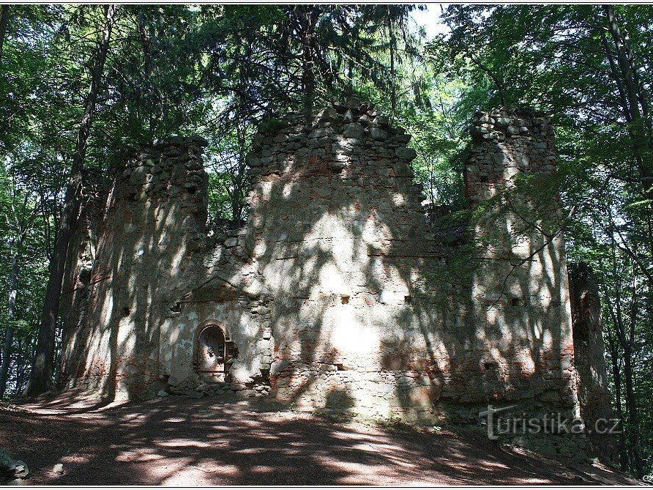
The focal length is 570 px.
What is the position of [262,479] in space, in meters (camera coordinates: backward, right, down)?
(-5.82, -0.66, 2.41)

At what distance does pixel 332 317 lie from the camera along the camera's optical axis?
9.92m

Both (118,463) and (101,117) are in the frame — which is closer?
(118,463)

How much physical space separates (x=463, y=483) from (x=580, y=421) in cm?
464

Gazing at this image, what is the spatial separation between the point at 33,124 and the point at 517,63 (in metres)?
12.2

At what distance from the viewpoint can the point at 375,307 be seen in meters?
9.99

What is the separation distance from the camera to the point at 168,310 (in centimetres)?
1065

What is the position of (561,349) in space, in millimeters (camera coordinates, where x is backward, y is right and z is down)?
(-10214, 4215, 1875)

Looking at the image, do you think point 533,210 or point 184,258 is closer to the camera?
point 533,210

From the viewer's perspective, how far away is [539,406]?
32.7ft

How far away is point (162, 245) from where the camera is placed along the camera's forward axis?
11267 millimetres

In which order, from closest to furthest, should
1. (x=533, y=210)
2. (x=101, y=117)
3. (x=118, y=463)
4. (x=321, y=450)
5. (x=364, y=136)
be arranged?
(x=118, y=463)
(x=321, y=450)
(x=533, y=210)
(x=364, y=136)
(x=101, y=117)

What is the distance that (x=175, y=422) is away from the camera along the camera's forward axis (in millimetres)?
8318

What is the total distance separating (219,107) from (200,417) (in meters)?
12.9

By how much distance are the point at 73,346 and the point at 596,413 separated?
11.5 m

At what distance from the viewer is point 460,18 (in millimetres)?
13891

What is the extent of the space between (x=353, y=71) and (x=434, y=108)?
4.94 meters

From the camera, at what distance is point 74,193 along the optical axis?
1303 centimetres

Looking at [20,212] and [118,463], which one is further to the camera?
[20,212]

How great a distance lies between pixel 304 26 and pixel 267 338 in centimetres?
900

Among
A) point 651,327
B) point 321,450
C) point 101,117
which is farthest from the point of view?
point 651,327

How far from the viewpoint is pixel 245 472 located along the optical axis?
5963mm

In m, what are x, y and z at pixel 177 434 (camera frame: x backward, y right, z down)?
(-7.52, -1.98, 2.52)
